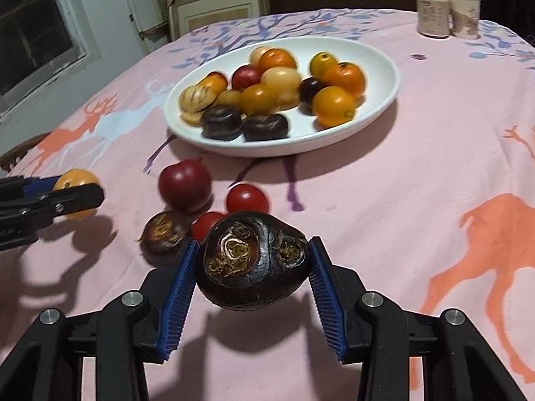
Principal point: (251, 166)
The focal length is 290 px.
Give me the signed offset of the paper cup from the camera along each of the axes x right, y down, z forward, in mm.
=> 378, -296, 354
